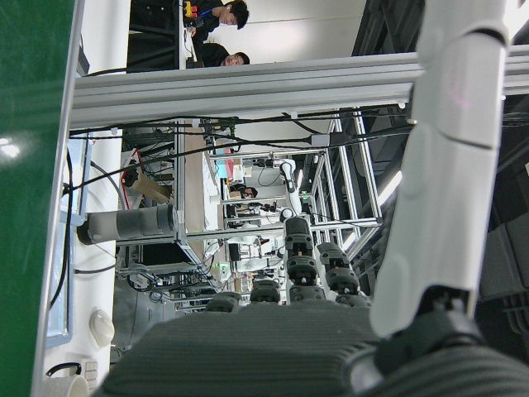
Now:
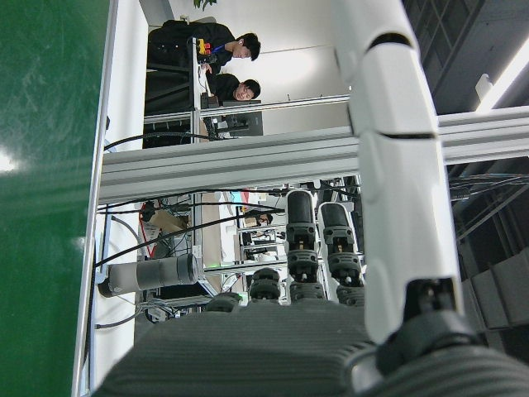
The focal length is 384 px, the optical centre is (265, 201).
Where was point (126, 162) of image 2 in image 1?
[105, 86]
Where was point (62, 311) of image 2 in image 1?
[37, 189]
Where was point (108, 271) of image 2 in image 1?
[87, 218]
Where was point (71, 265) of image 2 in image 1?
[47, 149]
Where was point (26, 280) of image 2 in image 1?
out of view
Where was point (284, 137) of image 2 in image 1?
[266, 67]
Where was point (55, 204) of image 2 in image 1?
[31, 84]
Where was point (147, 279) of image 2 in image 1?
[127, 227]
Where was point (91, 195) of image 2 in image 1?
[68, 92]
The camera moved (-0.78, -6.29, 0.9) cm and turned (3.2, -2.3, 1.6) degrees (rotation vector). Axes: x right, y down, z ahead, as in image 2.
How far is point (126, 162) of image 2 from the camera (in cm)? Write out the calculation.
Same point in image 1: (105, 86)
Lens distortion: small
Without the rotation = (105, 86) rotated by (-3.2, 2.3, -1.6) degrees = (122, 115)
Parallax in y = 115 - 162 = -47 px
Pixels from centre = 115 - 201 = -86 px
Depth = (focal length * move down - pixels from centre * move ahead) / parallax = (384 * (-6.29) - (-86) * 0.9) / (-47) = (-2415.36 - (-77.4)) / (-47) = -2337.96 / (-47) = 49.7 cm
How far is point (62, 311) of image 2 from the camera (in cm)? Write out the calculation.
Same point in image 1: (37, 189)
Lens distortion: small
Without the rotation = (37, 189) rotated by (-3.2, 2.3, -1.6) degrees = (57, 216)
Parallax in y = 216 - 311 = -95 px
Pixels from centre = 216 - 201 = 15 px
Depth = (focal length * move down - pixels from centre * move ahead) / parallax = (384 * (-6.29) - 15 * 0.9) / (-95) = (-2415.36 - 13.5) / (-95) = -2428.86 / (-95) = 25.6 cm
